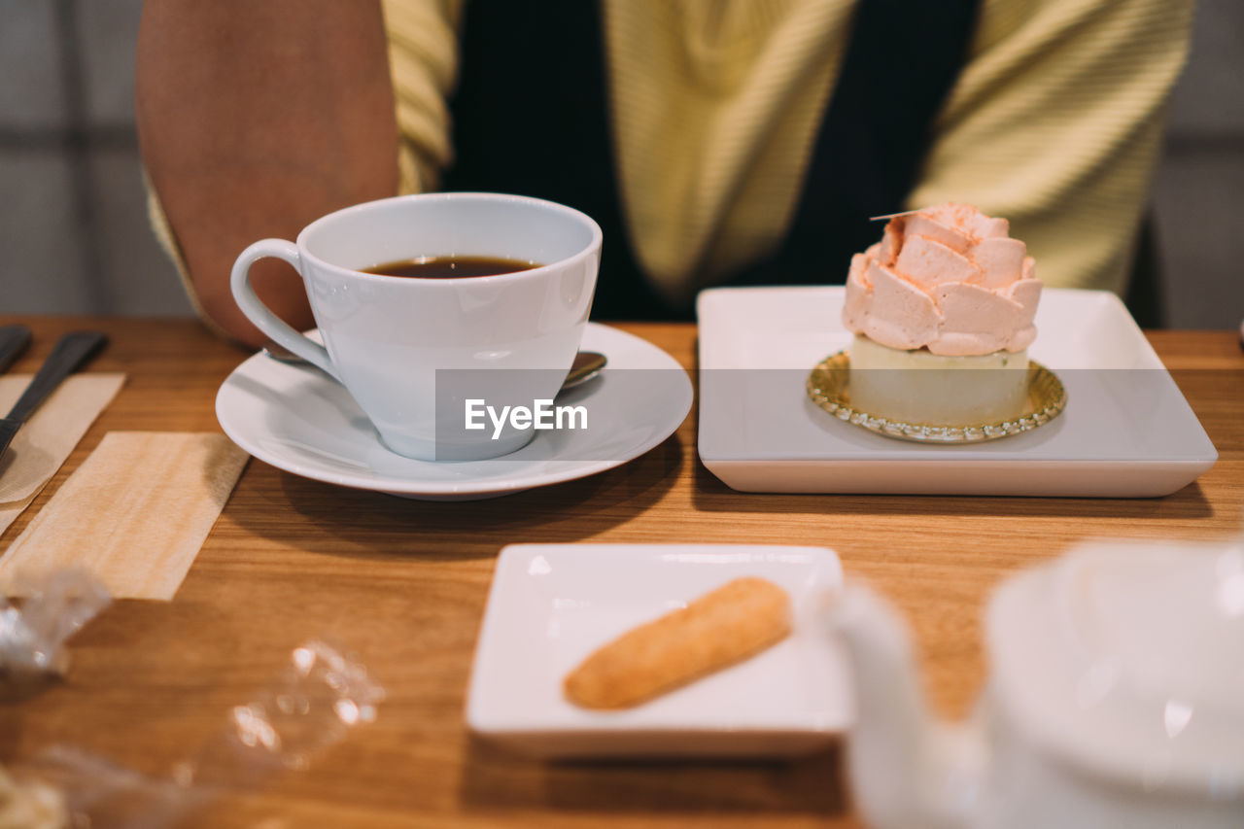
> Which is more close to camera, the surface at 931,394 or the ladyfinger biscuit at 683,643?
The ladyfinger biscuit at 683,643, by the look of it.
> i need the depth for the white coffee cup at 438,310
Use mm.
Roughly 387 mm from the viewpoint.
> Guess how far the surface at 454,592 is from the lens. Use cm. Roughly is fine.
Approximately 38 cm.
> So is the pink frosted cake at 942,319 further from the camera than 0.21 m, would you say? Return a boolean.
true
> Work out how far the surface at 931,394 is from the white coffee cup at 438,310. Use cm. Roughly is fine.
Just about 17 cm.
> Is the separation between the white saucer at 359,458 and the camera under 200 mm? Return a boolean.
false
